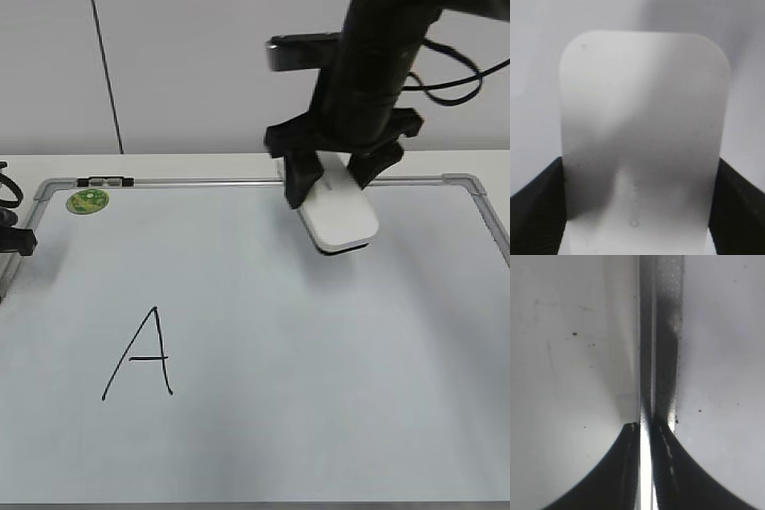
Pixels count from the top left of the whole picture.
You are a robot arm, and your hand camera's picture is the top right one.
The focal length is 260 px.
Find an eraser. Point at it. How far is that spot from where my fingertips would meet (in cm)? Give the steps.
Where the fingertips would meet: at (636, 172), depth ≈ 12.1 cm
Eraser: at (642, 122), depth ≈ 9.9 cm
Ahead = object depth - fingertip depth = 9.9 - 12.1 = -2.2 cm
Right of the fingertips ≈ 0.3 cm
Down from the fingertips ≈ -2.4 cm
Total distance = √(ahead² + right² + down²) = √((-2.2)² + 0.3² + (-2.4)²) = 3.3 cm
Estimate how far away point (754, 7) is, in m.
0.209
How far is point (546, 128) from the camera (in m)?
0.251
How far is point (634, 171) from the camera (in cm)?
10.5
